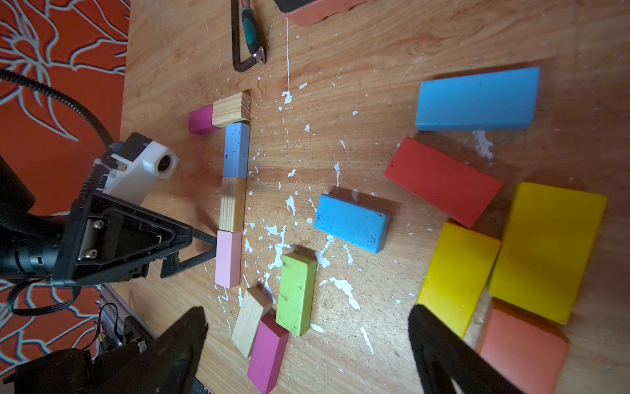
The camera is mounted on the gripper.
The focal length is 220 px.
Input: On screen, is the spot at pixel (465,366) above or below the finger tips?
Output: below
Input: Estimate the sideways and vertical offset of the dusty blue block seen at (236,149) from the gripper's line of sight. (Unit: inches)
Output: left 3.5 inches and up 0.5 inches
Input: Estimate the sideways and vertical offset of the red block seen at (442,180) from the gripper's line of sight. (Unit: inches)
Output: right 3.3 inches and up 1.3 inches
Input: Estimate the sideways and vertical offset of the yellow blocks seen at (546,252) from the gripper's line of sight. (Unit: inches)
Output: right 4.7 inches and up 0.5 inches
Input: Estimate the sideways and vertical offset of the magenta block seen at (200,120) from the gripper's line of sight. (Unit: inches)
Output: left 6.1 inches and up 1.3 inches
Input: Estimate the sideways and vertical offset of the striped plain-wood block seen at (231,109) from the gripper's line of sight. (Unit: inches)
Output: left 3.8 inches and up 2.0 inches
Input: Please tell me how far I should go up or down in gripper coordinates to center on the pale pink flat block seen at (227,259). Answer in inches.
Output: down 3.7 inches
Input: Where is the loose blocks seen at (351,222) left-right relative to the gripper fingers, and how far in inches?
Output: right 1.3 inches
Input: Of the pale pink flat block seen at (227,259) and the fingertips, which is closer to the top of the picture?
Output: the pale pink flat block seen at (227,259)
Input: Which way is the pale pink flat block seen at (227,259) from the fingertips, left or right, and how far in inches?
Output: left 3.8 inches
